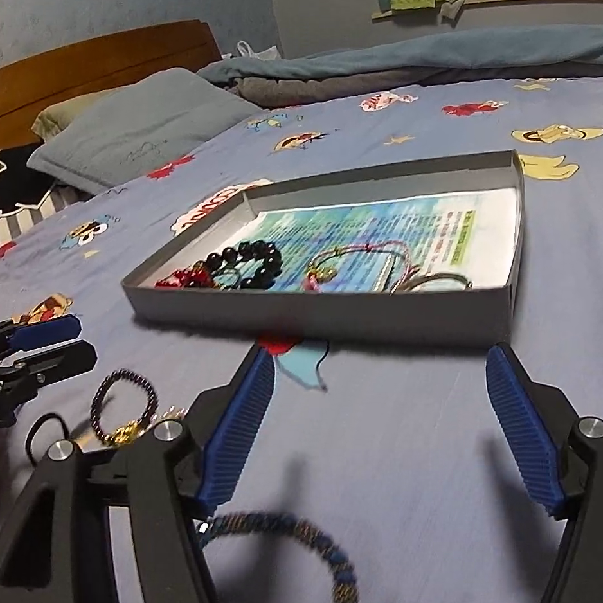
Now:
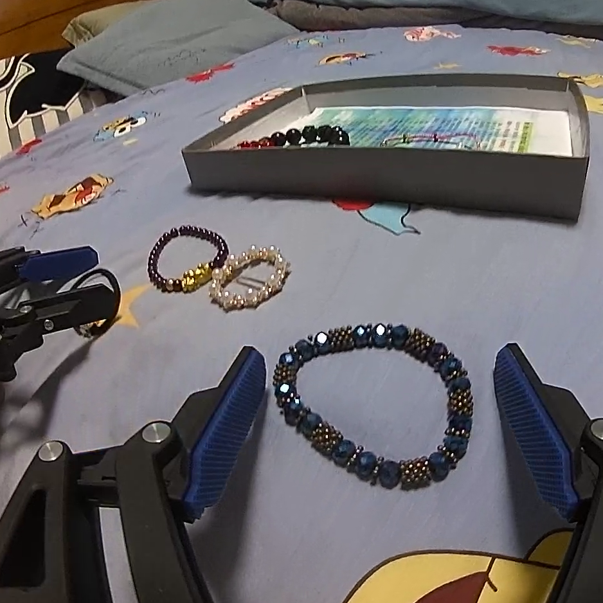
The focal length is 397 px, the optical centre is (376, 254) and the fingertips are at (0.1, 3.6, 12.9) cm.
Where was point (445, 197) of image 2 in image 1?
[363, 335]
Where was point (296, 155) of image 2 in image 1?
[218, 298]
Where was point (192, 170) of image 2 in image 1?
[133, 301]
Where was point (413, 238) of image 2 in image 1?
[321, 397]
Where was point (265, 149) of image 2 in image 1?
[191, 287]
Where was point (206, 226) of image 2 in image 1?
[141, 372]
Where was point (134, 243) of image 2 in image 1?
[83, 384]
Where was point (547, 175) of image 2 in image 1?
[465, 306]
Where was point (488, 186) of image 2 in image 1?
[406, 322]
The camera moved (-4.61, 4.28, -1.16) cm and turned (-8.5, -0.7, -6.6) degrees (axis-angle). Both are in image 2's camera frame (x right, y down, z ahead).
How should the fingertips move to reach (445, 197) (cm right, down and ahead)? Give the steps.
In image 1: (363, 335)
Lens distortion: small
With the camera's turn undone = (363, 335) rotated by (8.5, 0.7, 6.6) degrees = (362, 273)
Shift in x = 362 − 445 = -83 px
Pixels from centre = 362 − 376 = -14 px
Depth = (focal length × move right − pixels from centre × move ahead) / shift = (397 × (-4.61) − (-14) × (-1.16)) / (-83) = (-1830.17 − 16.24) / (-83) = -1846.41 / (-83) = 22.2 cm
Right of the camera ≈ 4.0 cm
Down from the camera ≈ -3.3 cm
From the fingertips = (right, down, depth) − fingertips = (4.0, -3.3, 22.2) − (0.1, 3.6, 12.9) = (3.9, -6.9, 9.3) cm
Would closing now pinch that exact spot? no
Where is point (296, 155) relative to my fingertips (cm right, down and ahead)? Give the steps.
In image 1: (218, 298)
Lens distortion: too large to triangulate
Depth by eye ≈ 23.7 cm
Right of the camera ≈ -5.0 cm
Down from the camera ≈ -6.1 cm
From the fingertips = (right, down, depth) − fingertips = (-5.0, -6.1, 23.7) − (0.1, 3.6, 12.9) = (-5.1, -9.7, 10.8) cm
Would closing now pinch that exact spot? no
